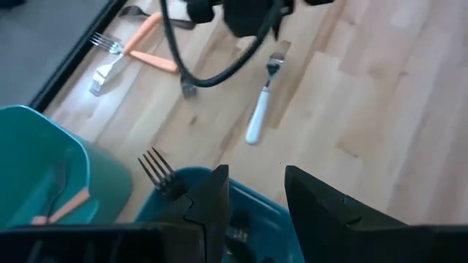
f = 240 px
How far does the arm still need to advance before the fingertips are even with the teal bin located at <38, 145>? Give it in millimetres. 236 millimeters more.
Looking at this frame, should the TCP go left to align with the teal bin located at <38, 145>? Yes.
How much higher or lower than the tool line is the black fork located at <170, 183>, as seen by the wrist camera? Give it in millimetres. Roughly 75 millimeters down.
How far forward along the tool axis does the black fork located at <170, 183> sit relative to the gripper's fingertips? Give it in millimetres. 113 millimeters.
